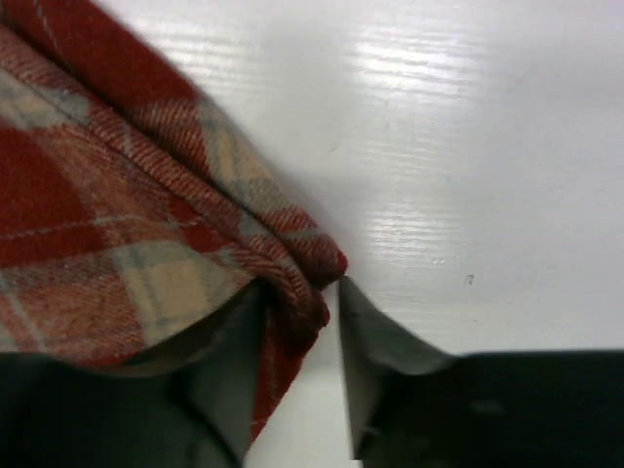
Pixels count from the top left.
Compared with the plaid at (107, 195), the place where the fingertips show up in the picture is lower.
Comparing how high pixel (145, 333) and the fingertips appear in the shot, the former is lower.
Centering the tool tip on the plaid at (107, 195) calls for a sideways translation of 7.1 cm left.
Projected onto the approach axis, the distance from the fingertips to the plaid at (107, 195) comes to 2.0 cm.
